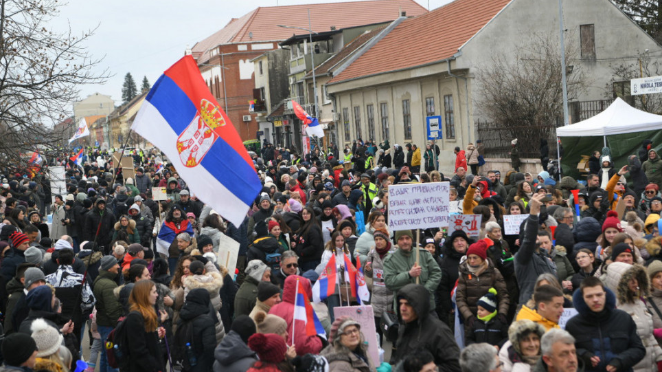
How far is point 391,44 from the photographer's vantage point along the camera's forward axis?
4365 centimetres

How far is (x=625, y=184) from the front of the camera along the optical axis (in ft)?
47.3

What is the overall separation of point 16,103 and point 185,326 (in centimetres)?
1101

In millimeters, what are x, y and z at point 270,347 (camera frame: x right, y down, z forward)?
(-425, 1129, 5317)

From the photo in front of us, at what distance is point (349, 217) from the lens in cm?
1209

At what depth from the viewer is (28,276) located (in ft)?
25.9

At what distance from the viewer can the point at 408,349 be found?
6.10m

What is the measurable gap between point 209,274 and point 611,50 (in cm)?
3046

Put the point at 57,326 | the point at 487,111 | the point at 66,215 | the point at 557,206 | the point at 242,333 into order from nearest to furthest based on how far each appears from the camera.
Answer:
the point at 242,333 < the point at 57,326 < the point at 557,206 < the point at 66,215 < the point at 487,111

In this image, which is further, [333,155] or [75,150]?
[75,150]

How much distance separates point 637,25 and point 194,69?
1249 inches

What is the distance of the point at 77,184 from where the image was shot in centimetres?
2511

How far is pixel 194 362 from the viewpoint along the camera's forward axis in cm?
722

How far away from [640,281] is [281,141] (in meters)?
63.0

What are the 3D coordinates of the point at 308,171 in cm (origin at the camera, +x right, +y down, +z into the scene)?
(-67, -43, 2283)

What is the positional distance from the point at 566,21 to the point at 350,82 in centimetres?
1374

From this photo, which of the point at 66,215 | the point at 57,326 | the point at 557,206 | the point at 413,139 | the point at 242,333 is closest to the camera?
the point at 242,333

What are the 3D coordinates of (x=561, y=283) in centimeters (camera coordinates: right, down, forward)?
(249, 105, 821)

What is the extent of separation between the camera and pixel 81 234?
16.5 metres

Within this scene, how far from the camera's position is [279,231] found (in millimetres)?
10564

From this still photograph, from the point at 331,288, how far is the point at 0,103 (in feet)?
38.7

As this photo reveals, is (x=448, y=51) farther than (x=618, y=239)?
Yes
